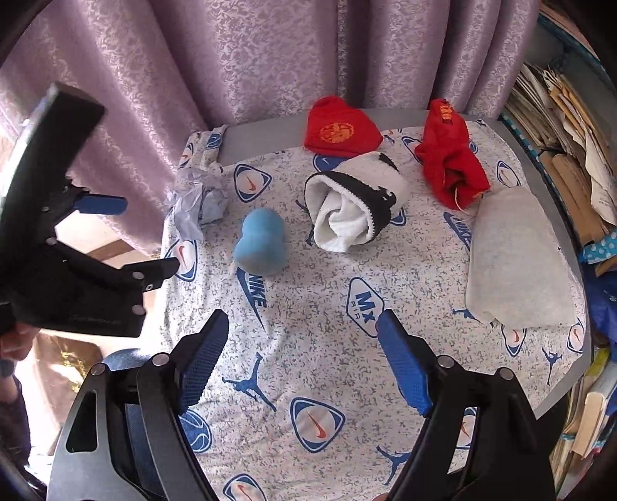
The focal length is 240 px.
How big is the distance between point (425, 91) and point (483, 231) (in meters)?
0.23

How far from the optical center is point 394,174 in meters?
0.17

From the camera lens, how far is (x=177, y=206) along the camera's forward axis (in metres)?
0.18

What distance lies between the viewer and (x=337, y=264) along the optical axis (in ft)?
0.63

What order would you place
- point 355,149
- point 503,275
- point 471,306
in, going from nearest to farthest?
point 503,275 < point 471,306 < point 355,149

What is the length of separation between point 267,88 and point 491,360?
0.38 metres

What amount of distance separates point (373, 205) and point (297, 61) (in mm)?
207

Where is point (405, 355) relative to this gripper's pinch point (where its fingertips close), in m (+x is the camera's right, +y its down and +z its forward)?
(0.038, 0.002, -0.050)

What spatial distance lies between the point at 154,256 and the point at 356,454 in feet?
1.54

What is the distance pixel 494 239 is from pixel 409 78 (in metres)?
0.23

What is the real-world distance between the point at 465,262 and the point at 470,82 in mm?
287

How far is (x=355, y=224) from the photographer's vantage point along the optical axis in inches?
6.31

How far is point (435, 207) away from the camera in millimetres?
201

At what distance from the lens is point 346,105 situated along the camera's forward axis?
0.23 m

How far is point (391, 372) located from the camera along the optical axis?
155 mm

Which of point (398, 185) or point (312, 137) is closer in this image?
point (398, 185)

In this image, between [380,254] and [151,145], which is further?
[151,145]

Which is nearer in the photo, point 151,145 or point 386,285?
point 386,285

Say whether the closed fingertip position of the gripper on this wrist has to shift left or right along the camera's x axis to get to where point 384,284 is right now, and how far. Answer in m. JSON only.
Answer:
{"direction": "right", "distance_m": 0.063}

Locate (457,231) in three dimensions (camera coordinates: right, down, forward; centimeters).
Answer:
(14.4, -2.1, 18.9)

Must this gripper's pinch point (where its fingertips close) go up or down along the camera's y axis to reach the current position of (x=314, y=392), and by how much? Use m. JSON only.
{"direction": "down", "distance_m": 0.066}

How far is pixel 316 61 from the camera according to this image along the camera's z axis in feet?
0.69

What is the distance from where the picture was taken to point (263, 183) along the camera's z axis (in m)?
0.23

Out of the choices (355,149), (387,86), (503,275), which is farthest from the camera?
(387,86)

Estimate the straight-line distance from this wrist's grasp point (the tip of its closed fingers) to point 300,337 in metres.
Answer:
0.05

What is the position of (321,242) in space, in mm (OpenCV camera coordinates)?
(13, -9, 180)

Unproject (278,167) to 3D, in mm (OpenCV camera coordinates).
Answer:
(-26, -91, 236)
